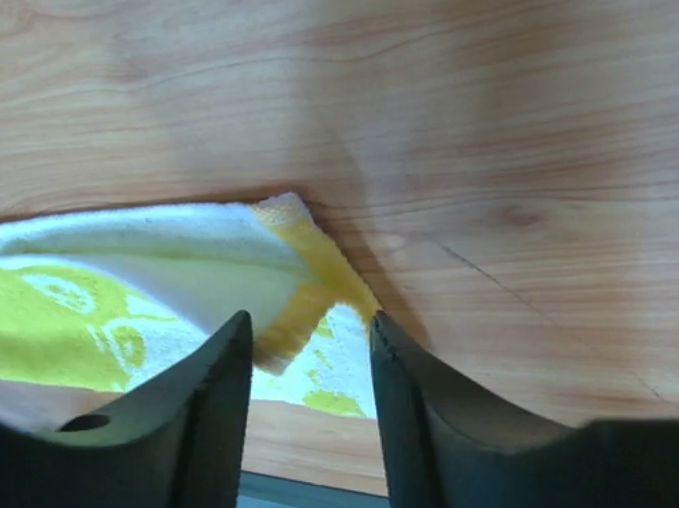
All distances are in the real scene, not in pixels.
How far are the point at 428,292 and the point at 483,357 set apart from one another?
1.83 inches

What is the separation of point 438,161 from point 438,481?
0.07m

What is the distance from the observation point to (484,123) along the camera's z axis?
4.26 inches

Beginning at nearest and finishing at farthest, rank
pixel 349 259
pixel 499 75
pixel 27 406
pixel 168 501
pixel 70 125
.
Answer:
pixel 168 501, pixel 499 75, pixel 70 125, pixel 349 259, pixel 27 406

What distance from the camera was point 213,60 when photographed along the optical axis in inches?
4.33

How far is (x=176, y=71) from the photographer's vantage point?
11.5 centimetres

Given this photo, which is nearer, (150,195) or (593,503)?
(593,503)

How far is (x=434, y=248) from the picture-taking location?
0.485ft

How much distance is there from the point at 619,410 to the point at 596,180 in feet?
0.43

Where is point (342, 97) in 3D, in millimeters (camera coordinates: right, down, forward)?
(1, -33, 111)

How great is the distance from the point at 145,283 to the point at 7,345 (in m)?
0.18

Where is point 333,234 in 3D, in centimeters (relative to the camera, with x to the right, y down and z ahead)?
(-0.2, -0.6, 15.3)

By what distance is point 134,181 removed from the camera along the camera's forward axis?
6.04 inches

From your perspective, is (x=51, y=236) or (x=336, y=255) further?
(x=51, y=236)

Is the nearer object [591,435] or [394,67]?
[591,435]

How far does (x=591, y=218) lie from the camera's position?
12.4 cm

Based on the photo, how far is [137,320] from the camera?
0.22 metres

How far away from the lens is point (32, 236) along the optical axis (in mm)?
189

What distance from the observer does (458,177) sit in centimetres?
12.3

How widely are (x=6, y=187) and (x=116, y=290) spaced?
0.05m

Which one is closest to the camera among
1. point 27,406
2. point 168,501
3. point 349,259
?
point 168,501

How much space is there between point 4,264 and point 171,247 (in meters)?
0.09

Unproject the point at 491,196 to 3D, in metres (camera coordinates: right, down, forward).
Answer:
(0.036, -0.013, 0.125)
